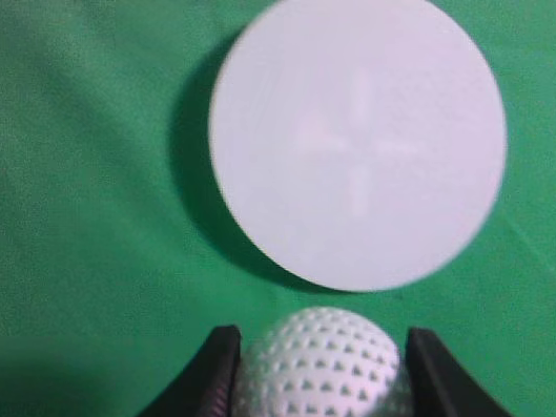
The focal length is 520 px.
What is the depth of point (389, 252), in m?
0.222
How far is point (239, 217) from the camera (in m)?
0.218
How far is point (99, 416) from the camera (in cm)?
24.4
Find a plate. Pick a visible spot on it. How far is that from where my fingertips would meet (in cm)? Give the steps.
Where the fingertips would meet: pixel (327, 370), depth ≈ 12.0 cm
Plate: pixel (357, 141), depth ≈ 21.6 cm
Forward = object depth − fingertip depth = 21.6 − 12.0 = 9.6 cm
Right of the fingertips ≈ 1.5 cm
Down from the fingertips ≈ -7.1 cm
Distance = √(forward² + right² + down²) = √(9.6² + 1.5² + (-7.1)²) = 12.0 cm
